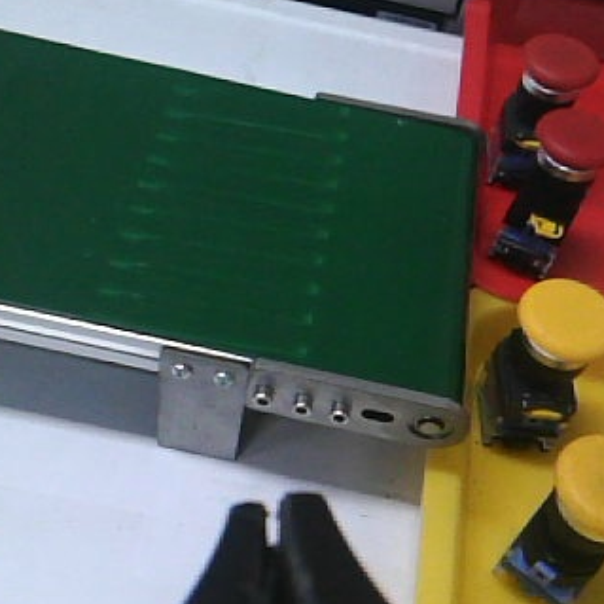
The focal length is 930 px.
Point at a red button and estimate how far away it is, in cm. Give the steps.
Location: (561, 63)
Edge pixels: (527, 63), (599, 63)
Size in the image = 599 − 527 = 72 px
Physical size ≈ 3.5 cm
Distance from the camera = focal length × physical size ÷ size in the image = 930 × 3.5 ÷ 72 = 45.2 cm
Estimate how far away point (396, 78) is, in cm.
55.0
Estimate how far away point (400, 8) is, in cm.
58.5
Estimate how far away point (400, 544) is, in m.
0.371
